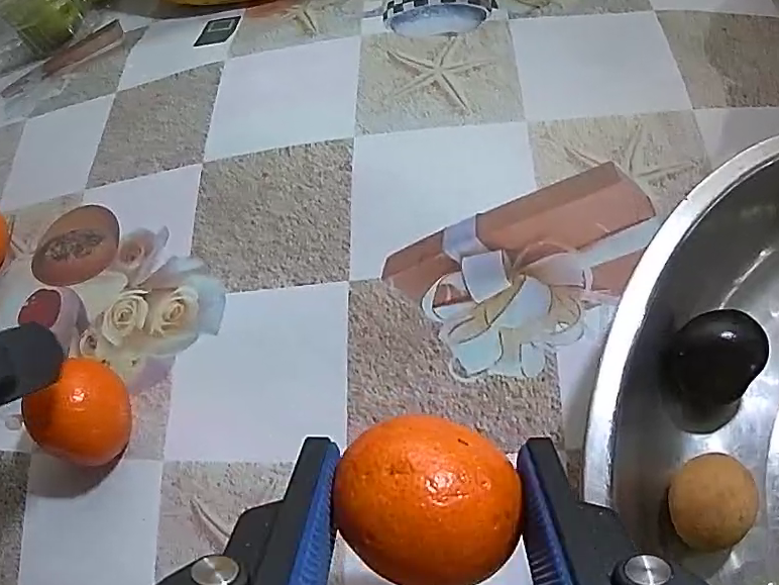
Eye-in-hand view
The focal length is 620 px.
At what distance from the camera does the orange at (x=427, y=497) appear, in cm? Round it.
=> 10
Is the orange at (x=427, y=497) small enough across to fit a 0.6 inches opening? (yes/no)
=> No.
